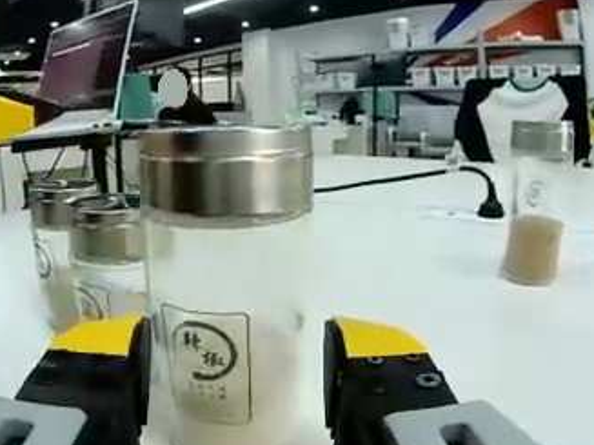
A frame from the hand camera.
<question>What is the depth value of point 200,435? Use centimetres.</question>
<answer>~11.5 cm</answer>
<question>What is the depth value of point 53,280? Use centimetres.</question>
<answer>~18.5 cm</answer>
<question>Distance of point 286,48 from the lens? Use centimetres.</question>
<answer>~525.7 cm</answer>
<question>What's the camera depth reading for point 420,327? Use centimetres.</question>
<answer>~22.4 cm</answer>
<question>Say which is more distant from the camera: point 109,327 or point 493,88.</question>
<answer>point 493,88</answer>
